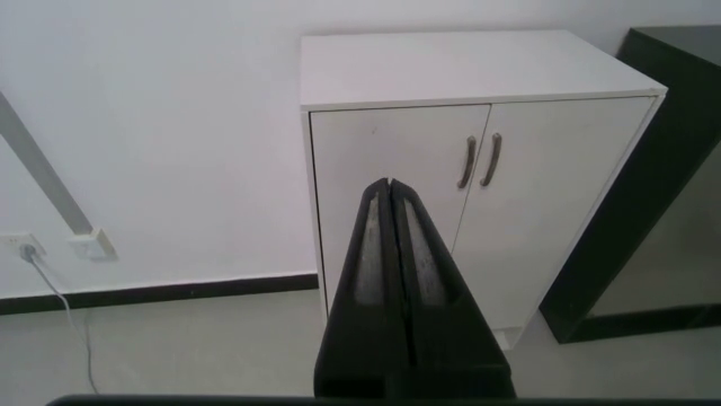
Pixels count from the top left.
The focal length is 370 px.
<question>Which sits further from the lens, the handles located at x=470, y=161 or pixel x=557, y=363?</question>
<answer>pixel x=557, y=363</answer>
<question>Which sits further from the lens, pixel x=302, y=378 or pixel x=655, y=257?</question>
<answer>pixel x=302, y=378</answer>
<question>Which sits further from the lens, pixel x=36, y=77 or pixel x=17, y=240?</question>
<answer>pixel x=17, y=240</answer>
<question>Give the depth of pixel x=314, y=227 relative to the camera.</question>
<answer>590 mm</answer>
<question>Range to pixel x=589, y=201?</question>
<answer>650 mm</answer>
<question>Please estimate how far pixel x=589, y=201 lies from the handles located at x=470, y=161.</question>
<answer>269 mm</answer>
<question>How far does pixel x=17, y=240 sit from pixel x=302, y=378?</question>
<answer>800 mm</answer>
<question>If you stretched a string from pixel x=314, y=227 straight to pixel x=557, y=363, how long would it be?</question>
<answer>874 mm</answer>
